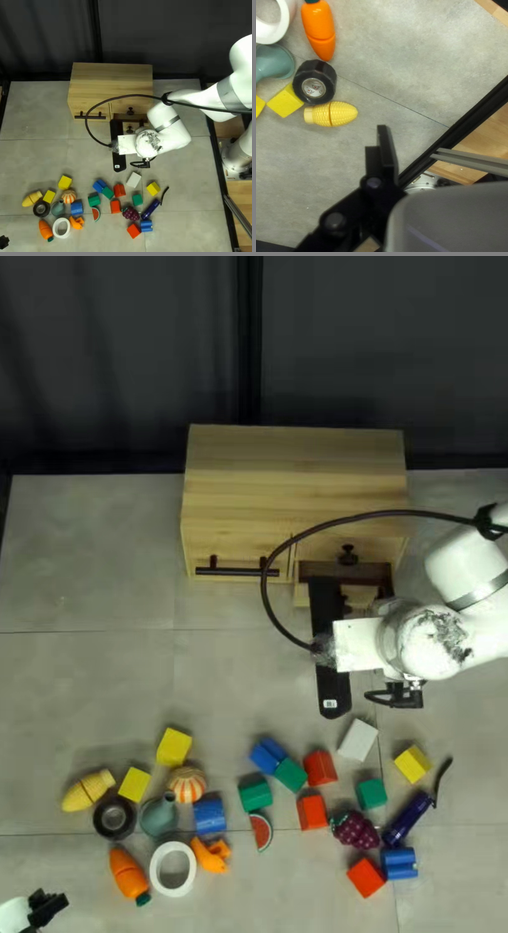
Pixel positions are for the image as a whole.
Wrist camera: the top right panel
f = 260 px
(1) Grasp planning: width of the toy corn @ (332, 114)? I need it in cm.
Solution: 3.6 centimetres.
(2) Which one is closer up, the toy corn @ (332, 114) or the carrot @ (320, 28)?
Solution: The carrot.
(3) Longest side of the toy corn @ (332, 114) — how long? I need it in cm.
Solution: 7.9 centimetres.
